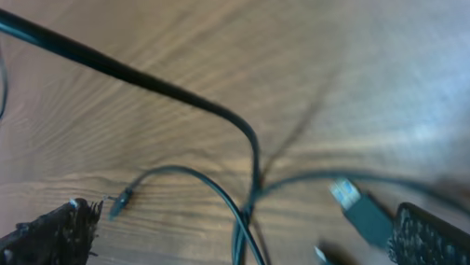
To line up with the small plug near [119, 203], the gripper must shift left.
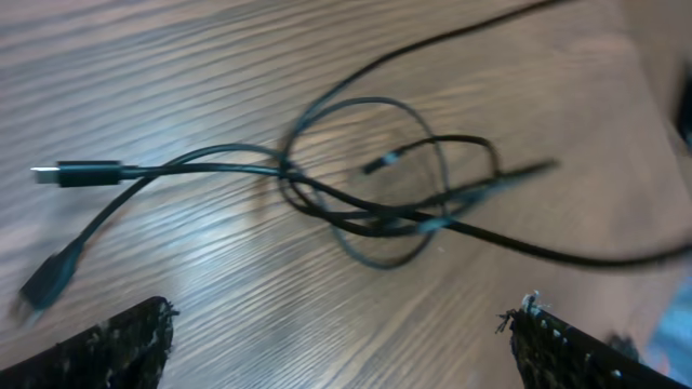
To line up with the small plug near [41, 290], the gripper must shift left.
